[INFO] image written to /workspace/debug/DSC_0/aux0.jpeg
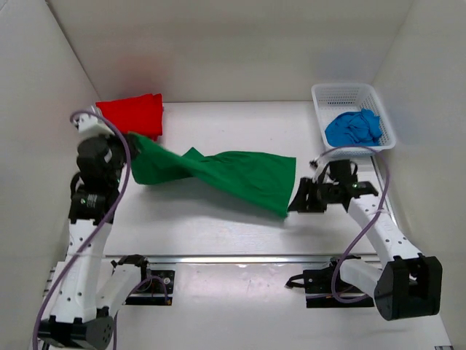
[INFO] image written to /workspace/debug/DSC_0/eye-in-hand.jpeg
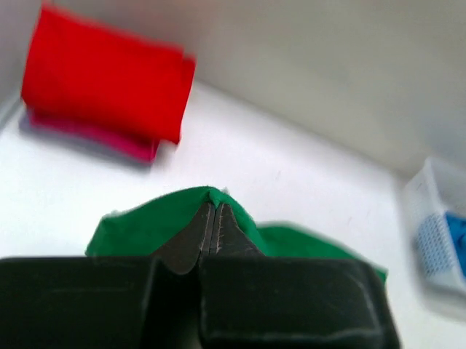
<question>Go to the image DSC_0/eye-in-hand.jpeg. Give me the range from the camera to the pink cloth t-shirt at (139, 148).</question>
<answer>around 0.479 m</answer>
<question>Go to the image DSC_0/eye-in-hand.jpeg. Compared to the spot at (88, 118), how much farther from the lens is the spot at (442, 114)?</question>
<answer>around 0.207 m</answer>
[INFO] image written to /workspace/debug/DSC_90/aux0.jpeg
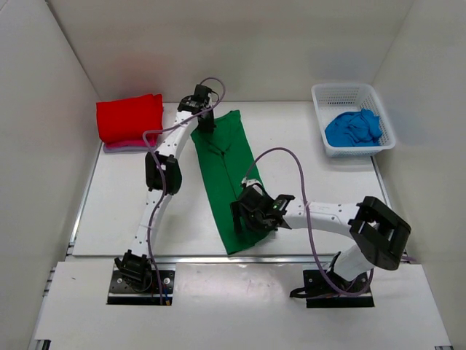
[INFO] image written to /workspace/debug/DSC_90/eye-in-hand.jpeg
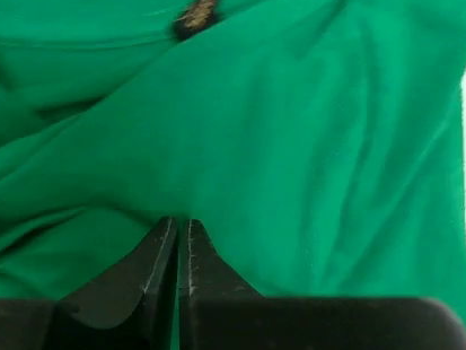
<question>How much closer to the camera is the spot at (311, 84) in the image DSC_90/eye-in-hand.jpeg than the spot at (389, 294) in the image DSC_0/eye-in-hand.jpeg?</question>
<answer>0.455 m</answer>
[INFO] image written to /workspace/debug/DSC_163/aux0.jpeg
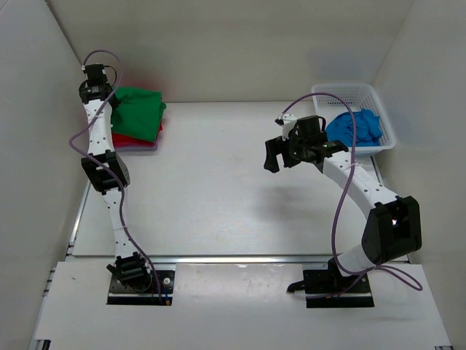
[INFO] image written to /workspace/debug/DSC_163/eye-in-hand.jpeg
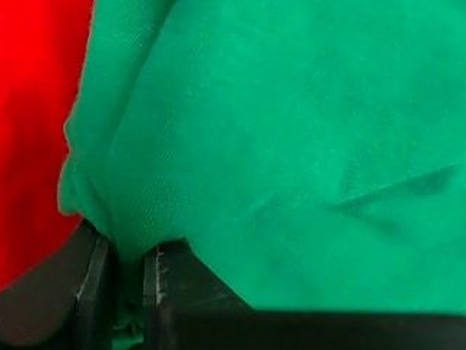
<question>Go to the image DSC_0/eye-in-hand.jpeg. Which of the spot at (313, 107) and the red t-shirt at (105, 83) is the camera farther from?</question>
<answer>the spot at (313, 107)</answer>
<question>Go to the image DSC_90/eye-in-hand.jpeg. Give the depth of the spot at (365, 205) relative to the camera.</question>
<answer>around 0.178 m</answer>
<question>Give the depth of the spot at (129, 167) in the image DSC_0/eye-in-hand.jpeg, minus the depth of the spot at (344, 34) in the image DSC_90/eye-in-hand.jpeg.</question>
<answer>0.344 m</answer>
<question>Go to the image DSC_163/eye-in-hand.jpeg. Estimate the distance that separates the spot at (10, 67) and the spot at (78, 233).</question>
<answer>around 0.081 m</answer>
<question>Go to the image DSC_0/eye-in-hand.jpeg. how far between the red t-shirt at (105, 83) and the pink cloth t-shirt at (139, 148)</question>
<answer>around 0.116 m</answer>
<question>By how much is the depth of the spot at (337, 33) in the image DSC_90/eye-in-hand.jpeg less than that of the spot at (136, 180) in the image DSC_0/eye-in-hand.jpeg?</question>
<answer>0.340 m</answer>
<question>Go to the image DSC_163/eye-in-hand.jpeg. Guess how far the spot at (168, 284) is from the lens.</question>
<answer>around 0.091 m</answer>
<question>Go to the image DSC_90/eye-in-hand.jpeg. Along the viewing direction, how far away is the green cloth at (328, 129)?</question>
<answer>around 0.167 m</answer>
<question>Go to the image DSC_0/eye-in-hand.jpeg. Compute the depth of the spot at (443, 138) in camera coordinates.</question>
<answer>around 0.714 m</answer>
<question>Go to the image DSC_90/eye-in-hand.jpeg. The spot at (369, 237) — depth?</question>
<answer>around 0.181 m</answer>
